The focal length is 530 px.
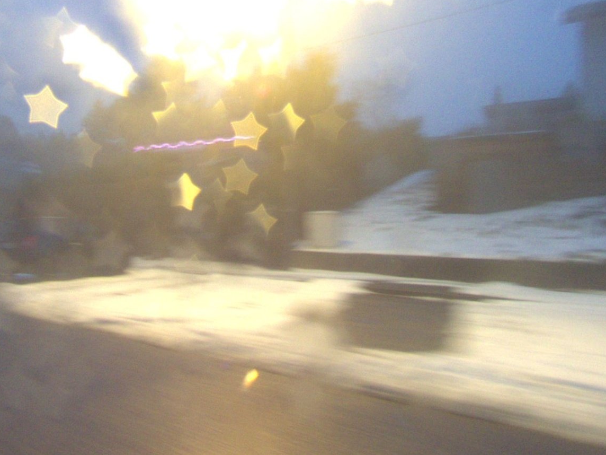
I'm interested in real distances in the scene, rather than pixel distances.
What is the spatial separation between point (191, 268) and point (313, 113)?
6.77 metres

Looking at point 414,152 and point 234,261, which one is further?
point 414,152

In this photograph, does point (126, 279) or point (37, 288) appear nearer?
point (37, 288)

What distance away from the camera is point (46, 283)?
10.7m

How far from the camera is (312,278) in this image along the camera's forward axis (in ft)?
41.0

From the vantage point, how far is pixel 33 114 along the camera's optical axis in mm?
1696

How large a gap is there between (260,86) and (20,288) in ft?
35.3

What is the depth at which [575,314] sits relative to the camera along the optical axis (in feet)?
28.5

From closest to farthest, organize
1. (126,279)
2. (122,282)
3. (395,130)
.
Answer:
(122,282), (126,279), (395,130)

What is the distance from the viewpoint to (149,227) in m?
15.6

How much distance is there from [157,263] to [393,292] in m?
7.55

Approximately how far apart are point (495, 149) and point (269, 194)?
19.6 ft

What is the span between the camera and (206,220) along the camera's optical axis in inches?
559

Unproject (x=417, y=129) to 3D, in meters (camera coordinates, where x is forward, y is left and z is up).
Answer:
(24.99, -5.10, 4.34)

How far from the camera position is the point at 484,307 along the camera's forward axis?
30.8 feet

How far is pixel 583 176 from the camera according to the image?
13739mm

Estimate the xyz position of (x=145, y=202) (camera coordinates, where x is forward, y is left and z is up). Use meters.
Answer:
(15.34, 4.71, 0.71)

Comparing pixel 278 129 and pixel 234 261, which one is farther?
pixel 278 129

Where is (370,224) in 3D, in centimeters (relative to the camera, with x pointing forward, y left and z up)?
(1509, -181, 9)

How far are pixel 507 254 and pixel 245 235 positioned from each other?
6.09 m

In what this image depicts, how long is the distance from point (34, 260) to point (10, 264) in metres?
0.51

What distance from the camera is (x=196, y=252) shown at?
14.9 metres

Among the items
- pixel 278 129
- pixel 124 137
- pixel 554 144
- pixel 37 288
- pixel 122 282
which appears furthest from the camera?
pixel 124 137
